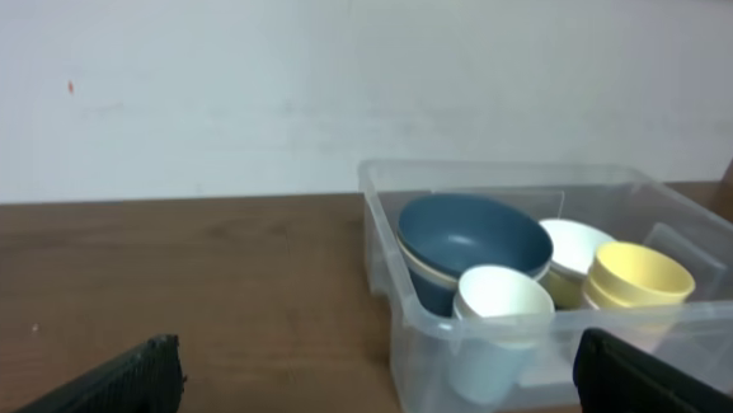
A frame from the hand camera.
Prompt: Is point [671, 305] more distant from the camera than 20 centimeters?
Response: Yes.

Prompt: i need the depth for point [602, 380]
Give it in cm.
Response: It's about 7.2 centimeters away.

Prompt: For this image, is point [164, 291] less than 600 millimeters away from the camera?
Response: Yes.

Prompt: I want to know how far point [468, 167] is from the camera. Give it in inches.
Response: Close to 20.2 inches.

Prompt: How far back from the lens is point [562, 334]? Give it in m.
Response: 0.286 meters, roughly.

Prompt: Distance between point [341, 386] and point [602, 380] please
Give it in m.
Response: ~0.335 meters

